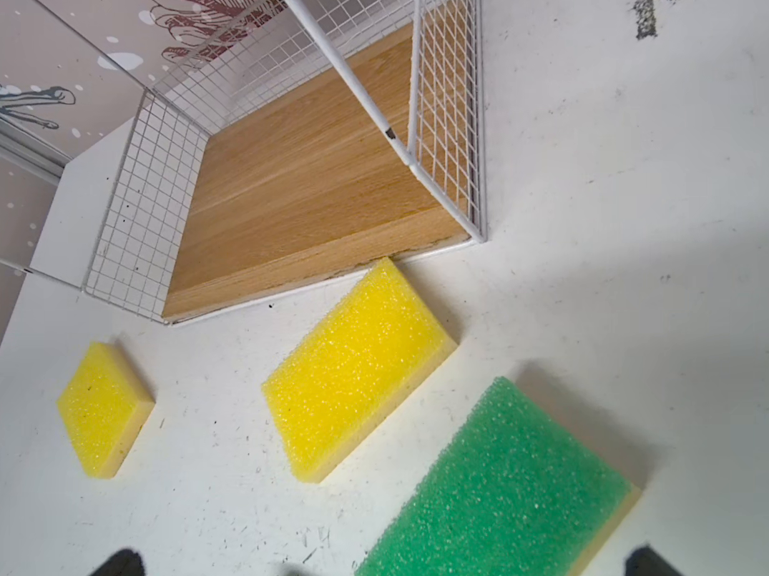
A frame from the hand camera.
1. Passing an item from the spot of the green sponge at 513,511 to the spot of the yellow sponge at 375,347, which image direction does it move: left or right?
left
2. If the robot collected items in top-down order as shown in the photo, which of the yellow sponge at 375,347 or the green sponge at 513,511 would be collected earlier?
the yellow sponge
